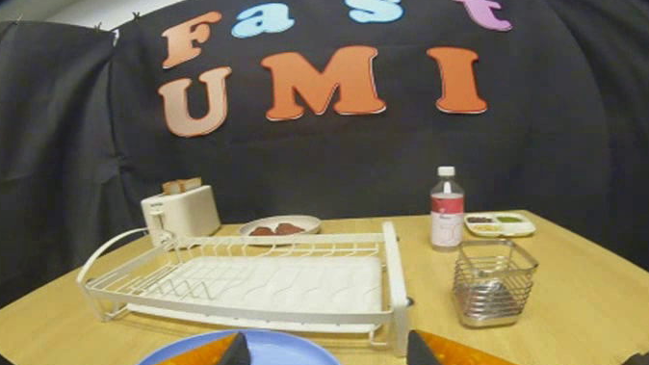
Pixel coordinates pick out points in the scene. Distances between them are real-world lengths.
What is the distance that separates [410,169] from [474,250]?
398mm

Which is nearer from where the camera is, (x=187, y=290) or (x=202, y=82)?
(x=187, y=290)

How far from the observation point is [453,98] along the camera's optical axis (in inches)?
32.40

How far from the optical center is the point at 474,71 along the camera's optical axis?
2.630 ft

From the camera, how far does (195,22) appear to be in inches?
36.68

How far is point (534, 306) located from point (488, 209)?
0.593m

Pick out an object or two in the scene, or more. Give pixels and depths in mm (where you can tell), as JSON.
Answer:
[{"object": "dish rack", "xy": [251, 280], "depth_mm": 471}, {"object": "tabletop", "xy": [587, 323]}, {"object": "wire basket", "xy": [492, 283]}]

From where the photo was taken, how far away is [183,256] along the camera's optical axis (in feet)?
2.059

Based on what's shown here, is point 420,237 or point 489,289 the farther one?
point 420,237

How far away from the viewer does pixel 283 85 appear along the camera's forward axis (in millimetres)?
903

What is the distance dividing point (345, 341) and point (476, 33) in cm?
98.3

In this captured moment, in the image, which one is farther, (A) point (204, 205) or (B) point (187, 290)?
(A) point (204, 205)

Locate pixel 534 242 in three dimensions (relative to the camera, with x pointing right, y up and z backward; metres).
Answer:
(0.419, -0.117, -0.516)

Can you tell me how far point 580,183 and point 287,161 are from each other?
2.998 feet

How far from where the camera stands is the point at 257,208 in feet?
3.153

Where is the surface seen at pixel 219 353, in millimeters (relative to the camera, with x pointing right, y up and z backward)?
(-46, -84, -112)

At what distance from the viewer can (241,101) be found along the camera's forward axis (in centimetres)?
93.1

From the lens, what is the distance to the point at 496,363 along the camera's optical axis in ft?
0.293
